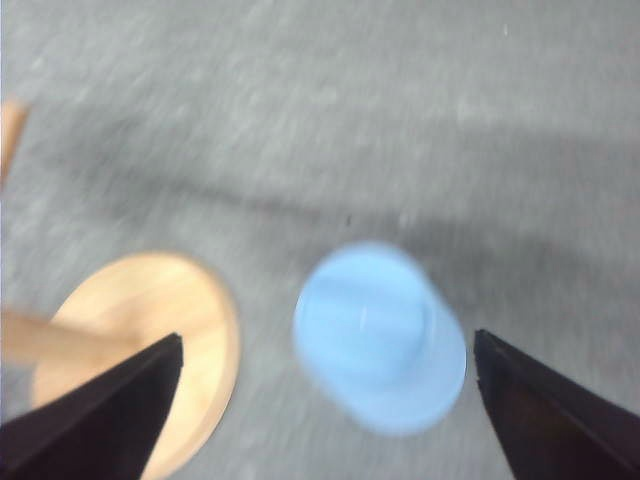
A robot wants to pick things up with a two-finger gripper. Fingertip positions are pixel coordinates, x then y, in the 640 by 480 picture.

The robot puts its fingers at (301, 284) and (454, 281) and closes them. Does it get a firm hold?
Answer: Yes

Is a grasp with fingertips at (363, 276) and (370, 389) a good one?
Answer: No

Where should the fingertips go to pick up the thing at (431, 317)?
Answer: [[309, 389], [439, 274]]

